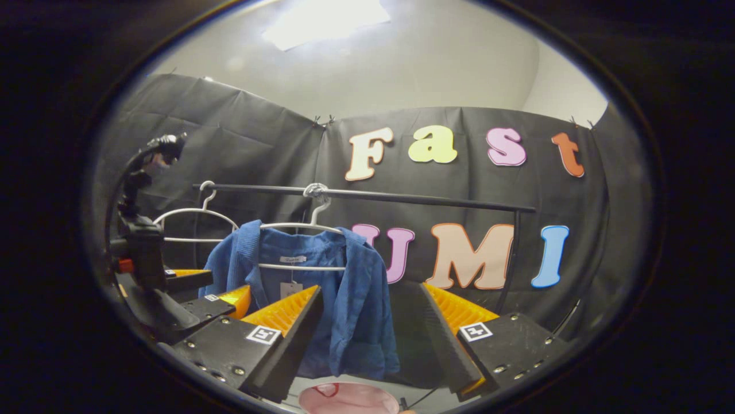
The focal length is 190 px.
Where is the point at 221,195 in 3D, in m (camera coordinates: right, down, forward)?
(-0.717, -0.090, 0.679)

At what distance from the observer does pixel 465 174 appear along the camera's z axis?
2.326 ft

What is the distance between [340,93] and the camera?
1295 millimetres

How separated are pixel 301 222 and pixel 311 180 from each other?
0.318 m

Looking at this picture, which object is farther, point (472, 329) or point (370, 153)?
point (370, 153)

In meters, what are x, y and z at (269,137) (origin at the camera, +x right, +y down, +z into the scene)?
(-0.616, -0.521, 0.921)

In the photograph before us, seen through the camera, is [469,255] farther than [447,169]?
No

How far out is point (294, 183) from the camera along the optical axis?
103.7 cm

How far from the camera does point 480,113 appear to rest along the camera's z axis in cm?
74.9

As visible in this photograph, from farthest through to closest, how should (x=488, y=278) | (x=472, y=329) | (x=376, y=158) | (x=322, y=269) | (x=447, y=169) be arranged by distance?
(x=376, y=158), (x=447, y=169), (x=488, y=278), (x=322, y=269), (x=472, y=329)

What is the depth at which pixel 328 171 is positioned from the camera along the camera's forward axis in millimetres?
1115

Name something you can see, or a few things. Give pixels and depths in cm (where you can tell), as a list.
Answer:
- hanger [301, 226]
- rail [402, 199]: 36.0 cm

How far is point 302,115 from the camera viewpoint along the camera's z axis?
132.7 centimetres

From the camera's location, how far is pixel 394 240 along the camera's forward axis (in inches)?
30.28

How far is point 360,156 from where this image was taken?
40.51 inches

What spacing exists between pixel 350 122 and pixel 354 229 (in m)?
0.915

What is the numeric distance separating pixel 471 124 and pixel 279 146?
1.133 meters

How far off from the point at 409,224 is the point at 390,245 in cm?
13.0
